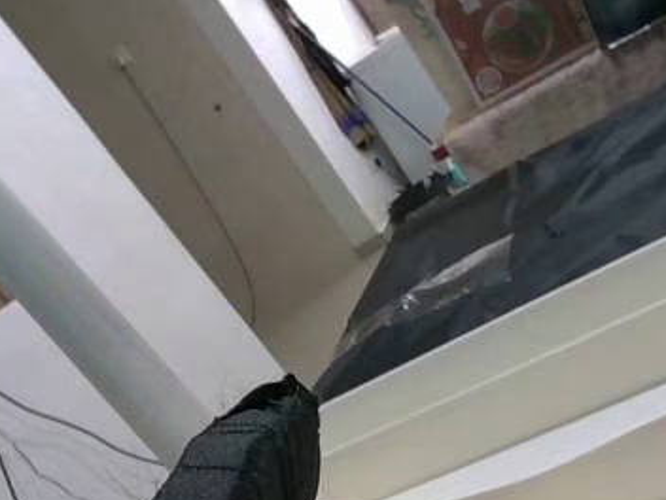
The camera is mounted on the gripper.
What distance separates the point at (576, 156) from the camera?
about 0.628m
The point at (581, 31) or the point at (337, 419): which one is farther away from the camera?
the point at (581, 31)
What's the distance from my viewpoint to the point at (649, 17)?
about 0.914m
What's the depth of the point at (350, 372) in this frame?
about 0.503m
